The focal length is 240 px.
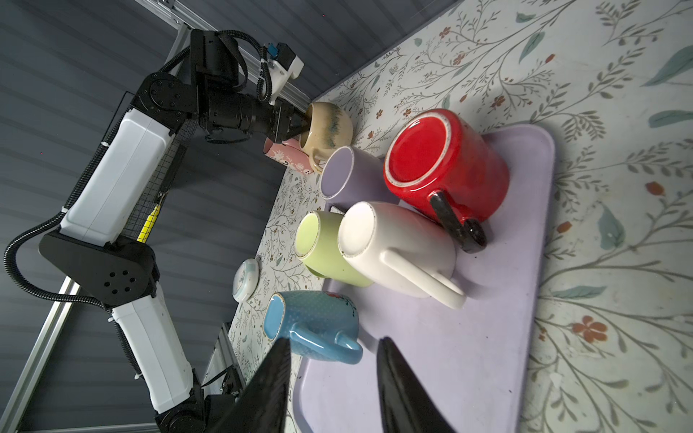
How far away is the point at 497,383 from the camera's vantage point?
0.614 feet

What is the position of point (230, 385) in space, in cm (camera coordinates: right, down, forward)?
(-23.4, 36.9, 55.0)

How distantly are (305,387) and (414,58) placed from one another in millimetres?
524

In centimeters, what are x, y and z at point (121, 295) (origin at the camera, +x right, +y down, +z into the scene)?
(-29.4, 10.9, 33.7)

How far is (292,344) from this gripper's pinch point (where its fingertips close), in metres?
0.210

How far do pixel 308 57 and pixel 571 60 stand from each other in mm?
590

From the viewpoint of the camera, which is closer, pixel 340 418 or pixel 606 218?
pixel 606 218

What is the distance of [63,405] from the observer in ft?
1.893

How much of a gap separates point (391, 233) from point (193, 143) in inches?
27.09

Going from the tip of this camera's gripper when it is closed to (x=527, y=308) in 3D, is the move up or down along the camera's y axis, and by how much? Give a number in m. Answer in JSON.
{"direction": "down", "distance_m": 0.019}

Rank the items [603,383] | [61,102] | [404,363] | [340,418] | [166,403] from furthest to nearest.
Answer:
1. [61,102]
2. [166,403]
3. [340,418]
4. [603,383]
5. [404,363]

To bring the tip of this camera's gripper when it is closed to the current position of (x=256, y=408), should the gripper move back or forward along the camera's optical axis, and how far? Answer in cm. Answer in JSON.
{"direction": "back", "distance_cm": 3.3}

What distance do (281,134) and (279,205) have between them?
0.305 metres

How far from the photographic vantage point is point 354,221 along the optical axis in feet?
0.755

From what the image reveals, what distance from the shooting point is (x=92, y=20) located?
22.33 inches

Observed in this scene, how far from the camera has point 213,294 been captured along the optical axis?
0.744 metres

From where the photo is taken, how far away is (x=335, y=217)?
0.295 meters

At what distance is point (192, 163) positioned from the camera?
2.273 feet

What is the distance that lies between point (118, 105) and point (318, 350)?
2.389ft

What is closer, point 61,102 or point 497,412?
point 497,412

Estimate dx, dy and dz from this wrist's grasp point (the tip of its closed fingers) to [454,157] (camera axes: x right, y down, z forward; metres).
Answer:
(0.095, -0.090, 0.095)

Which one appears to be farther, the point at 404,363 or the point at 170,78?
the point at 170,78

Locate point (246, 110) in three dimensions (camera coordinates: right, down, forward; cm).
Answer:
(-14.5, -15.6, 40.4)

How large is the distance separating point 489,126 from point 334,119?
257 millimetres

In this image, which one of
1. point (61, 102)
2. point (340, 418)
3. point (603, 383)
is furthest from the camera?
point (61, 102)

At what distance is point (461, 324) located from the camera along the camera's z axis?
0.724 feet

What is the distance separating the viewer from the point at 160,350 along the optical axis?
1.231ft
